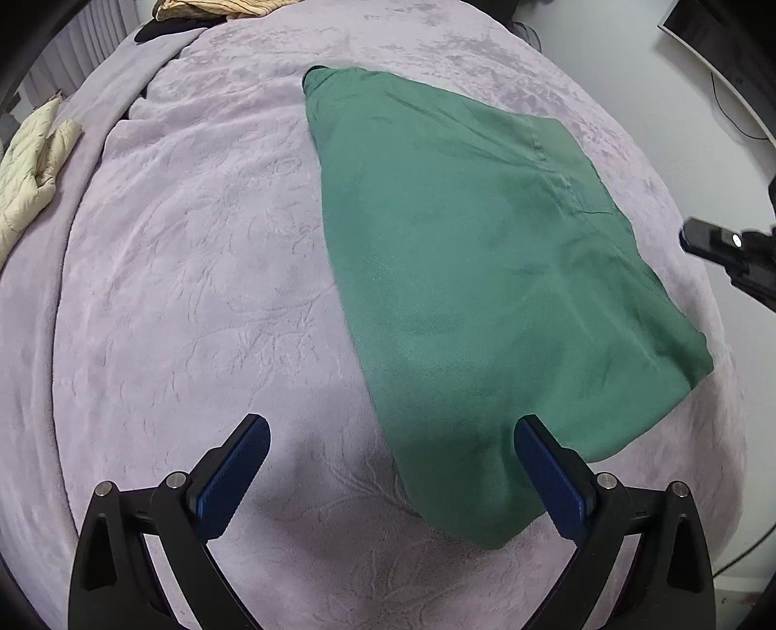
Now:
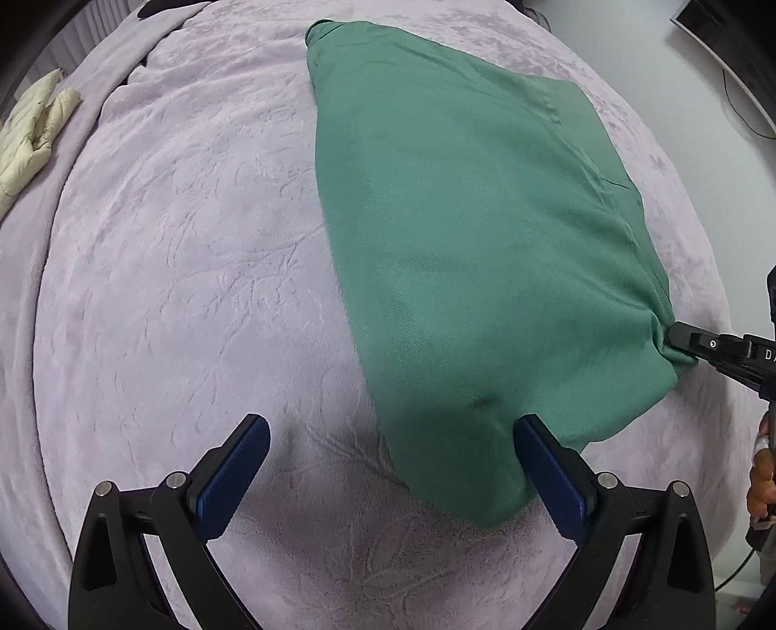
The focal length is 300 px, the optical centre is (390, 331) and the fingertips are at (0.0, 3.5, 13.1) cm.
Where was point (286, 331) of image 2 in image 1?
[309, 384]
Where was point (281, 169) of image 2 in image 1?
[292, 225]
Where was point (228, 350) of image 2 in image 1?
[256, 402]
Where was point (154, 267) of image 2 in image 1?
[176, 321]
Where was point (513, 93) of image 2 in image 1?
[503, 132]
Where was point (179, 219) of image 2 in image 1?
[196, 274]
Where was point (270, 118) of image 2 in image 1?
[277, 170]
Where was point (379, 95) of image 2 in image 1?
[380, 153]
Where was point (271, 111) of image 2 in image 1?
[278, 162]
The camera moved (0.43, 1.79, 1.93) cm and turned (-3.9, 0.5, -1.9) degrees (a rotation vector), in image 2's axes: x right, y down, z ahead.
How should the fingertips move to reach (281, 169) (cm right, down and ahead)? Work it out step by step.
In image 1: (292, 225)
Lens distortion: too large to triangulate
Depth ≈ 17.1 cm
Right of the camera ≈ -7.3 cm
Down from the camera ≈ -10.9 cm
Offset = (right, down, depth) - fingertips = (-7.3, -10.9, 17.1) - (0.0, 3.5, 13.1) = (-7.3, -14.4, 4.0) cm
Would closing now pinch that exact spot? no
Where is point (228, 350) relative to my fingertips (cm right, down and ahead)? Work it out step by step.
In image 1: (256, 402)
Lens distortion: too large to triangulate
Depth ≈ 14.2 cm
Right of the camera ≈ -8.5 cm
Down from the camera ≈ 1.0 cm
Offset = (right, down, depth) - fingertips = (-8.5, 1.0, 14.2) - (0.0, 3.5, 13.1) = (-8.5, -2.5, 1.1) cm
Would closing now pinch that exact spot? no
